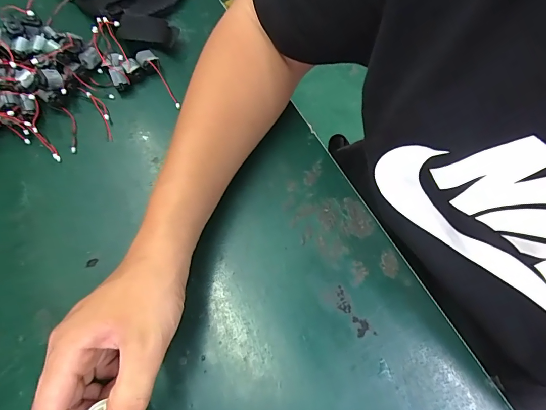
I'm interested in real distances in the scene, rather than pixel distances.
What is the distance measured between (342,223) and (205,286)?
0.442 feet

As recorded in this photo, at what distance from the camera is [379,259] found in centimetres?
31.7

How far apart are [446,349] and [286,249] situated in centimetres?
15.1

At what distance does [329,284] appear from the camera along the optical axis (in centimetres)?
31.1

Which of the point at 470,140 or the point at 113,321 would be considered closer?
the point at 470,140

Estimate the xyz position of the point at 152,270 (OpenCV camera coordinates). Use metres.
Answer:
(-0.084, 0.046, 0.252)

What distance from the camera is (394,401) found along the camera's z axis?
27.4 centimetres

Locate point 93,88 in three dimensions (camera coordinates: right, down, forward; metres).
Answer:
(-0.199, -0.129, 0.401)

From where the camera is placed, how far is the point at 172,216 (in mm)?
272

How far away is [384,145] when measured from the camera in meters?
0.28

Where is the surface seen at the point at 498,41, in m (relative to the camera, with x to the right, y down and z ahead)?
(0.108, -0.078, 0.173)

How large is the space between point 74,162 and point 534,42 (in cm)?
38.5

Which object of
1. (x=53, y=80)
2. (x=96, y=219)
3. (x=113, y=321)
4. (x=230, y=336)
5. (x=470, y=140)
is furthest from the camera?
(x=53, y=80)

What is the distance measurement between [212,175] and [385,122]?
0.14 metres

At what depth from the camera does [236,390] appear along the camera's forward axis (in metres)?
0.28

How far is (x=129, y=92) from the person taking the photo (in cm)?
39.9

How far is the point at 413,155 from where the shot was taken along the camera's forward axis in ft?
0.85

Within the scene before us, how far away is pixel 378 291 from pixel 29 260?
0.32 m

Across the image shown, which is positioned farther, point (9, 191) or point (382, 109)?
point (9, 191)

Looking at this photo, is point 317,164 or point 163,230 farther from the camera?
point 317,164

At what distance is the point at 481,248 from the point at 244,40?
0.25 metres

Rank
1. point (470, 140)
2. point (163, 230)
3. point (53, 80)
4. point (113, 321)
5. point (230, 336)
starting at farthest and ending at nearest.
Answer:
point (53, 80)
point (230, 336)
point (163, 230)
point (113, 321)
point (470, 140)

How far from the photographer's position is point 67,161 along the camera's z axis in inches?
14.63
